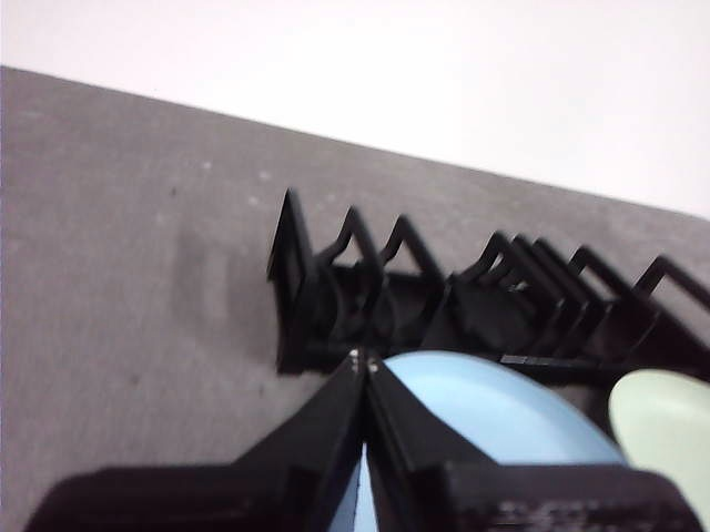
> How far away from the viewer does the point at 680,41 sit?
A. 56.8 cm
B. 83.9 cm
B.
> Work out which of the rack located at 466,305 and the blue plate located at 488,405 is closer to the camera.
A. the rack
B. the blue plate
B.
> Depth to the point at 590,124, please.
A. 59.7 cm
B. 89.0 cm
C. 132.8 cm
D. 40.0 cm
B.
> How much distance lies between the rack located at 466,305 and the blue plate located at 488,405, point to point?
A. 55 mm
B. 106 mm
B.
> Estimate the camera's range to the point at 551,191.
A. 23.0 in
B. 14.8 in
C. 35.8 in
C.
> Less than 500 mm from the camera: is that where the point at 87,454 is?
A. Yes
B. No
A.
